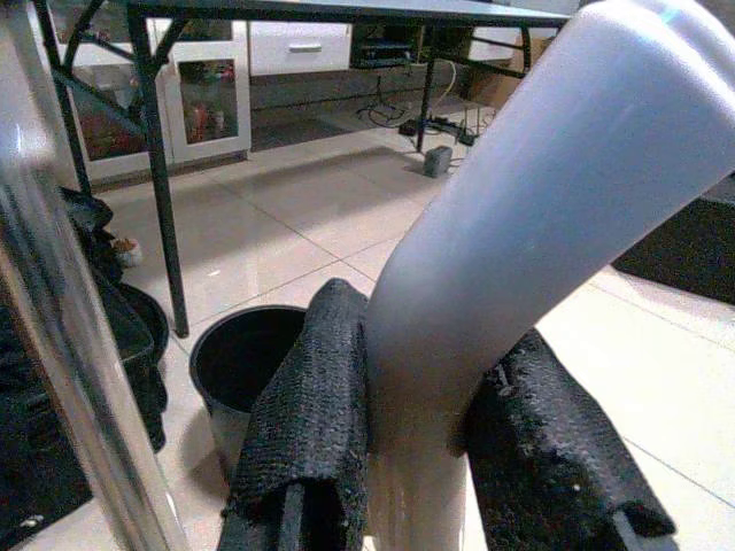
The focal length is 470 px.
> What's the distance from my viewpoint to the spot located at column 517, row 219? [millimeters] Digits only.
58
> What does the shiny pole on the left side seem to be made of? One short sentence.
It looks like polished metal.
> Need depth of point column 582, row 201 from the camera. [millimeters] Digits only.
57
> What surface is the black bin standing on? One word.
Floor
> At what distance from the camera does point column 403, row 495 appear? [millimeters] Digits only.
87
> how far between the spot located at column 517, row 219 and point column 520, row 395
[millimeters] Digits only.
23
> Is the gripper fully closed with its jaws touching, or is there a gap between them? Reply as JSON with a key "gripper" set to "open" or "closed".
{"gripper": "open"}
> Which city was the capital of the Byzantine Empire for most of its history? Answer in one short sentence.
Constantinople was its capital for most of its history.
